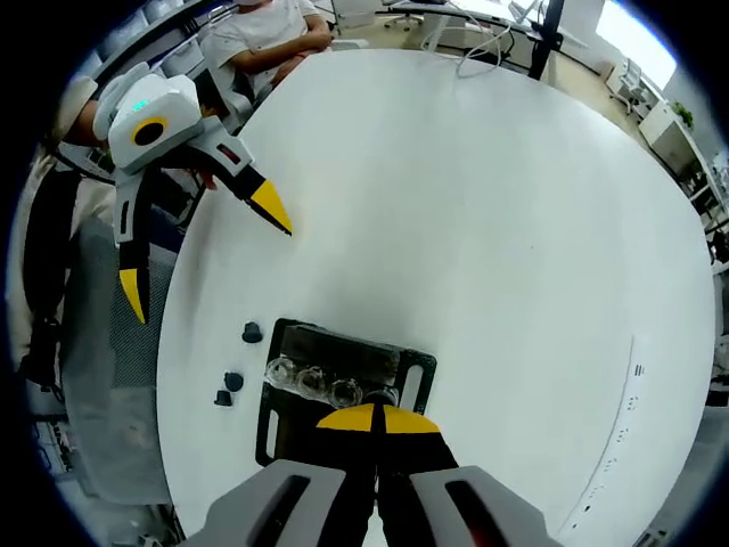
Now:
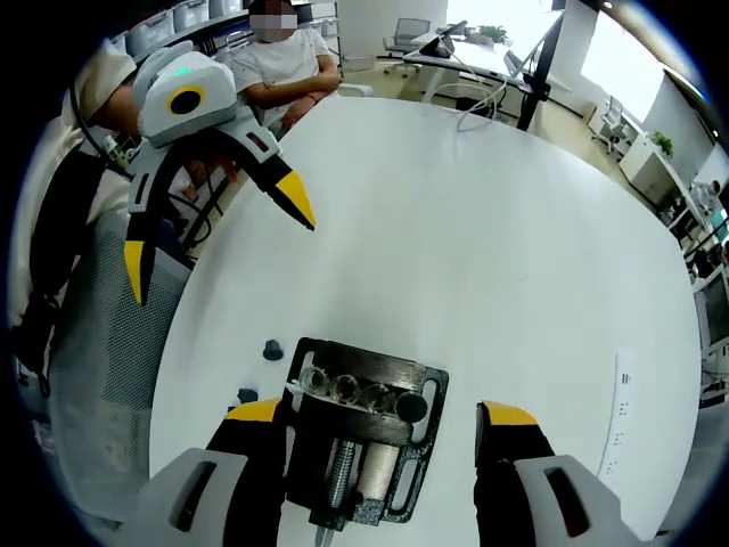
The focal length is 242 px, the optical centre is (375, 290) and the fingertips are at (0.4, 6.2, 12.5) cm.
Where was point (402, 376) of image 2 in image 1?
[375, 368]
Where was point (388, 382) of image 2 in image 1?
[360, 374]
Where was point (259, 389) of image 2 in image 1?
[244, 373]
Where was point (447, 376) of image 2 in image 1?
[434, 362]
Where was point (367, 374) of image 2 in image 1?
[338, 365]
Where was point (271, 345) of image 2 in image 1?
[250, 328]
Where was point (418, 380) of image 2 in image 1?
[392, 371]
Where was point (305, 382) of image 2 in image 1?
[273, 373]
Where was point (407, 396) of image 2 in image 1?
[372, 393]
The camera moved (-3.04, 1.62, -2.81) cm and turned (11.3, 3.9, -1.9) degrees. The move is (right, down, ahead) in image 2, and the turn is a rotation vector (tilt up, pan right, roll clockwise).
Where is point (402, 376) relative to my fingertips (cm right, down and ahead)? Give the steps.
In image 1: (375, 368)
Lens distortion: small
Without the rotation = (375, 368) rotated by (-11.3, -3.9, 1.9) degrees = (354, 425)
Parallax in y = 425 - 376 = 49 px
Pixels from centre = 425 - 290 = 135 px
Depth = (focal length · move down - pixels from centre · move ahead) / parallax = (242 · 1.62 - 135 · (-2.81)) / 49 = (392.04 - (-379.35)) / 49 = 771.39 / 49 = 15.7 cm
Right of the camera ≈ 1.8 cm
Down from the camera ≈ 5.9 cm
From the fingertips = (right, down, depth) - fingertips = (1.8, 5.9, 15.7) - (0.4, 6.2, 12.5) = (1.4, -0.3, 3.2) cm
Between the fingers? no
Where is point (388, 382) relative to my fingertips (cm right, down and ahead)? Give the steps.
In image 1: (360, 374)
Lens distortion: small
Without the rotation = (360, 374) rotated by (-11.3, -3.9, 1.9) degrees = (337, 432)
Parallax in x = 337 - 388 = -51 px
Pixels from centre = 337 - 375 = -38 px
Depth = (focal length · move right - pixels from centre · move ahead) / parallax = (242 · (-3.04) - (-38) · (-2.81)) / (-51) = (-735.68 - 106.78) / (-51) = -842.46 / (-51) = 16.5 cm
Right of the camera ≈ 1.0 cm
Down from the camera ≈ 6.6 cm
From the fingertips = (right, down, depth) - fingertips = (1.0, 6.6, 16.5) - (0.4, 6.2, 12.5) = (0.6, 0.4, 4.0) cm
Between the fingers? no
